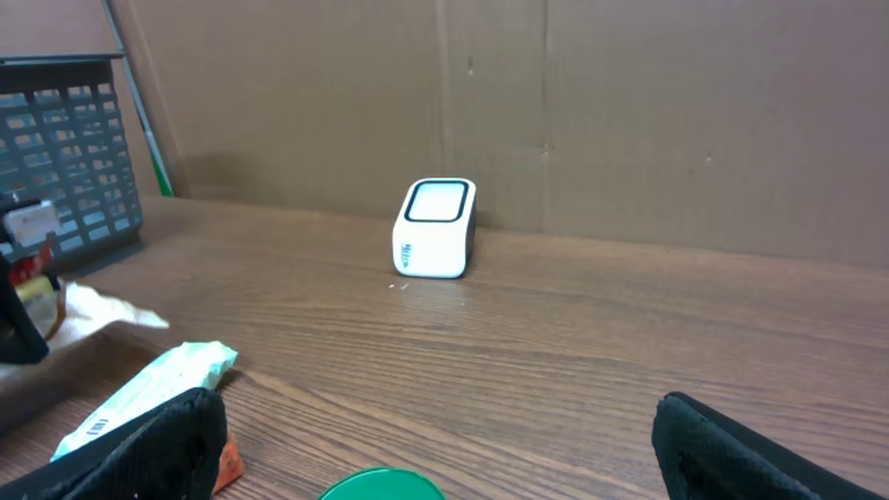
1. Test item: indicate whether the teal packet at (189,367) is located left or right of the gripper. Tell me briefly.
Left, that's it.
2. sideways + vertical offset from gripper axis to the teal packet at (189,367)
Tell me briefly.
Go 0.210 m to the left and 0.174 m down.
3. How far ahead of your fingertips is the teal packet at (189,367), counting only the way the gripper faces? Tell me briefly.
About 0.224 m.
